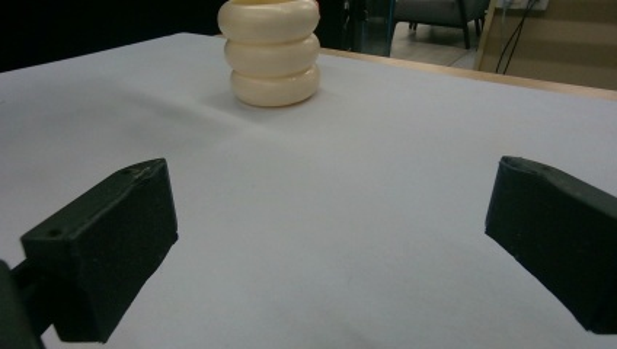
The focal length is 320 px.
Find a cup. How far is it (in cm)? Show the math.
Pixel: (272, 50)
Edge pixels: (224, 53), (317, 53)
Size in pixels = 317 − 224 = 93 px
Actual size ≈ 9.6 cm
Distance from the camera = focal length × actual size / size in pixels = 320 × 9.6 / 93 = 33.0 cm
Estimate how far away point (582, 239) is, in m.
0.067
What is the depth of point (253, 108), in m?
0.344
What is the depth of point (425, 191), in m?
0.217
